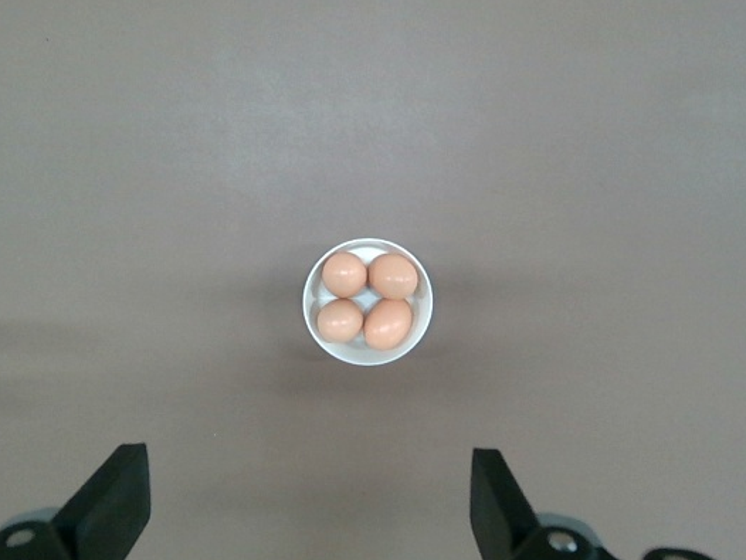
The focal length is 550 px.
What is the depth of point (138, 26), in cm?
51.5
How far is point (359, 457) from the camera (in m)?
0.572
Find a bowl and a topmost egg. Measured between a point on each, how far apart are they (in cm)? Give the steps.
Bowl: at (355, 350), depth ~ 52.0 cm
Topmost egg: at (342, 271), depth ~ 49.6 cm
Gap across the image ~ 7.7 cm
Depth gap = 52.0 - 49.6 = 2.4 cm
Distance = sqrt(gap across the image**2 + depth gap**2) = sqrt(7.7**2 + 2.4**2) = 8.1 cm
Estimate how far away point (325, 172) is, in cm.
53.6
